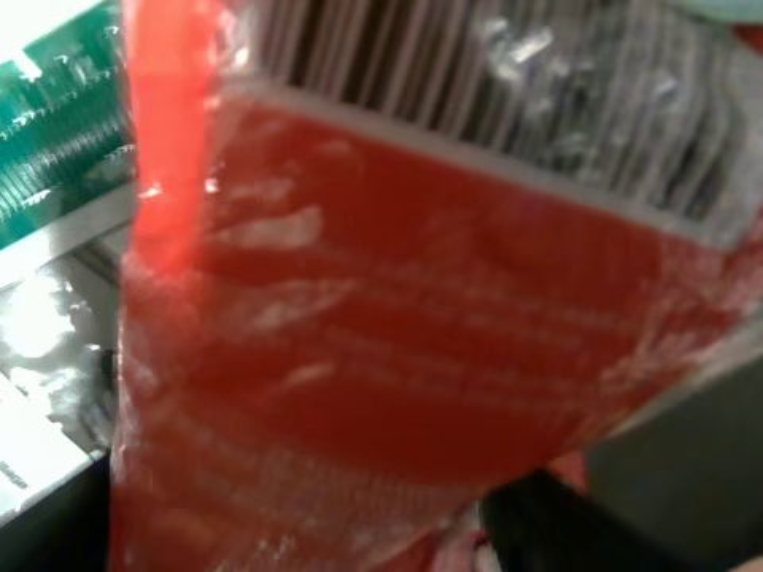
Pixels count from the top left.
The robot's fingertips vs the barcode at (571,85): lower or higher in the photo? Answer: lower
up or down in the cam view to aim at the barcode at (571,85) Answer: up
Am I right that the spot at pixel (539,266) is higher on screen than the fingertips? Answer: yes
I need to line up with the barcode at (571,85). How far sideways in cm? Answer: 3.2 cm to the right
